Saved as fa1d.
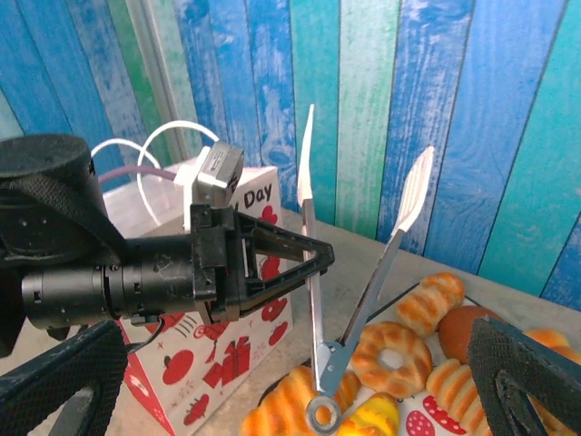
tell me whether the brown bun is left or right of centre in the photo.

right

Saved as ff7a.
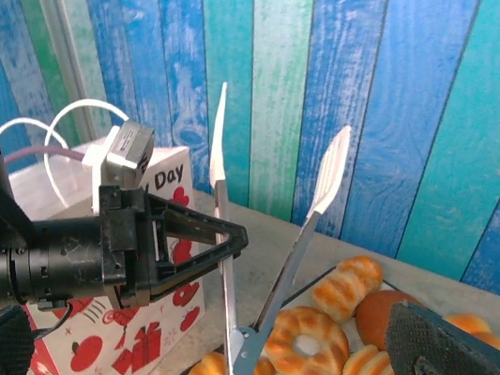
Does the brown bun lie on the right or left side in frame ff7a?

right

